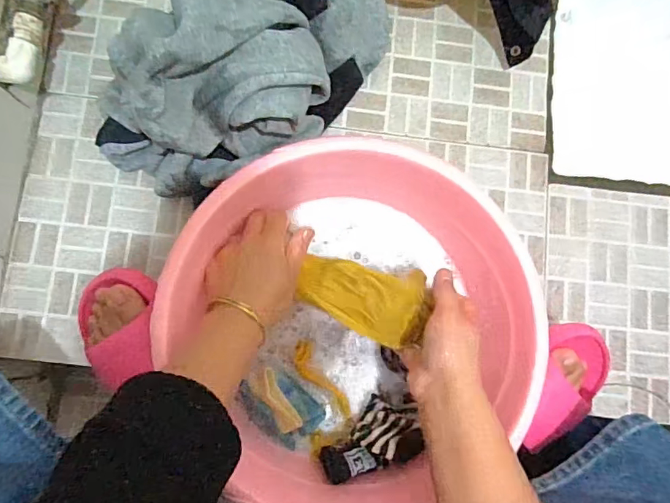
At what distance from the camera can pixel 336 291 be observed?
472 mm

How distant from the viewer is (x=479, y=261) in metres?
0.490

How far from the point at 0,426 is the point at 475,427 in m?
0.343

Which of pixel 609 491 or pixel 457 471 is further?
pixel 609 491

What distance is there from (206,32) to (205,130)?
0.090 m

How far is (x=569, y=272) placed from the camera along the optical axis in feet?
1.894

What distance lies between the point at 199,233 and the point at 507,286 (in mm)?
285

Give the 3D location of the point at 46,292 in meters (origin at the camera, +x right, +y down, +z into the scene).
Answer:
(-0.314, 0.045, 0.524)

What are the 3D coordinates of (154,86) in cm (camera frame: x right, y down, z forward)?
(-15.0, -13.7, 40.6)

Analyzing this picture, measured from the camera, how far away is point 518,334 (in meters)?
0.452

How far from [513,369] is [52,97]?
56.0 cm

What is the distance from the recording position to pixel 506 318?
468mm

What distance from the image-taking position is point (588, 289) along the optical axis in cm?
57.6

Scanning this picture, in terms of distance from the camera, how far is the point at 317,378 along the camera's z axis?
51.4cm

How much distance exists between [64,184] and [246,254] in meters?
0.250

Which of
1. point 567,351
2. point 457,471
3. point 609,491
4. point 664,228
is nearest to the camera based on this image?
point 457,471

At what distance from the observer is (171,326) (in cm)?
41.1

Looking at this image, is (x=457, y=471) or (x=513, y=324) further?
(x=513, y=324)

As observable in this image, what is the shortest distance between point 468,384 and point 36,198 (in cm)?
48.7

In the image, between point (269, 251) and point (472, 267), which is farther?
point (472, 267)

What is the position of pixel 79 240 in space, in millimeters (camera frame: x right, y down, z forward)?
(-284, -12, 536)

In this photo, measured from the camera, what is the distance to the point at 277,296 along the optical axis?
1.441 feet

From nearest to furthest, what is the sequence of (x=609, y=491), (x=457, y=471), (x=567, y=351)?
1. (x=457, y=471)
2. (x=609, y=491)
3. (x=567, y=351)
